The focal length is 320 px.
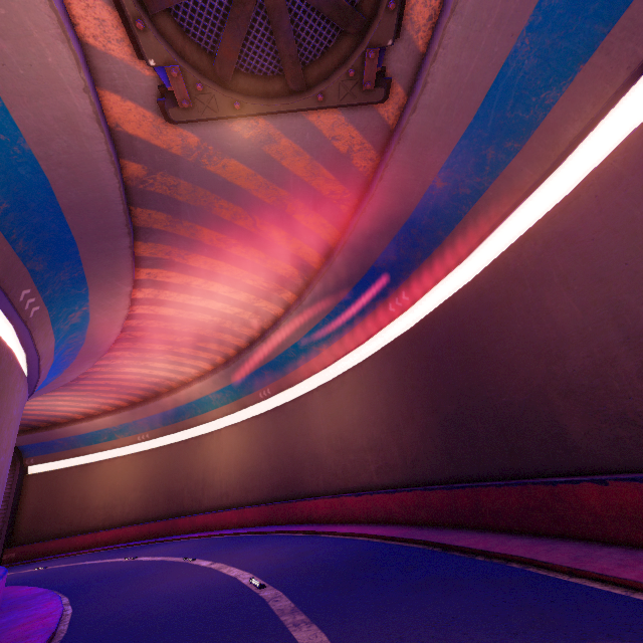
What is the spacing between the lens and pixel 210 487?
27.1 m

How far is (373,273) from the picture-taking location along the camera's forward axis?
14.6 metres

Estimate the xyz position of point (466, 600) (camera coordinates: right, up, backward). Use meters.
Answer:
(2.68, -5.15, -5.94)

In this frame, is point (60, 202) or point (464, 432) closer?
point (60, 202)

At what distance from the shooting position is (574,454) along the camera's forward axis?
818 cm

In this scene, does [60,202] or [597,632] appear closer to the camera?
[597,632]

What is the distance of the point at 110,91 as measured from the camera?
783 cm

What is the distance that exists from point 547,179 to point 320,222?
25.3 ft

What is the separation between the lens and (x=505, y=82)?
7.84 meters

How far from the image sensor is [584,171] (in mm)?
7973

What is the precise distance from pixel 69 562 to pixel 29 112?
30012 millimetres

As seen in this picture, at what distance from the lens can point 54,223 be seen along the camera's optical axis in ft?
30.4

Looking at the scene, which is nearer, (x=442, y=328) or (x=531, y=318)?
(x=531, y=318)

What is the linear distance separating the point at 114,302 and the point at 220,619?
1230cm

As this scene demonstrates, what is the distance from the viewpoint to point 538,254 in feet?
29.2

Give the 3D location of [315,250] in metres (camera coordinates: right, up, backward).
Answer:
(-0.25, 3.27, -14.83)

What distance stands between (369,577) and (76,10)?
1427 centimetres

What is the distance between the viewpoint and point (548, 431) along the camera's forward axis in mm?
8820

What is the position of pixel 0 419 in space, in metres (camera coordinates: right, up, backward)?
(-10.02, -3.06, -10.03)

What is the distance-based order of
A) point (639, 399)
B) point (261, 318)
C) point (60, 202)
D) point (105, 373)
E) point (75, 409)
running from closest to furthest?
point (639, 399) → point (60, 202) → point (261, 318) → point (105, 373) → point (75, 409)

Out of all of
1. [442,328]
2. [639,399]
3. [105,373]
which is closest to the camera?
[639,399]

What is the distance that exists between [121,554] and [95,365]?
1336cm

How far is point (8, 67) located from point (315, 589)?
13186mm
